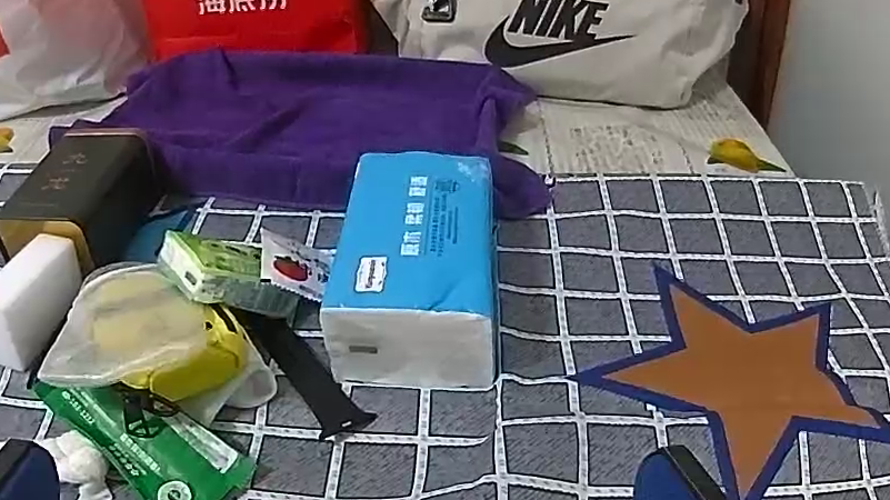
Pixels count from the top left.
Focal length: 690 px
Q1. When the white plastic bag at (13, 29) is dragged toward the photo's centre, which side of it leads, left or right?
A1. right

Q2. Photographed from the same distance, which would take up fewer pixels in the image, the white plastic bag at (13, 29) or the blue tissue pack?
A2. the blue tissue pack

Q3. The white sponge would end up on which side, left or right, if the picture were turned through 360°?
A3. left

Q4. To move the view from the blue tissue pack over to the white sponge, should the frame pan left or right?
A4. left

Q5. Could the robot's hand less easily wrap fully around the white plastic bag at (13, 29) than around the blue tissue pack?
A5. yes

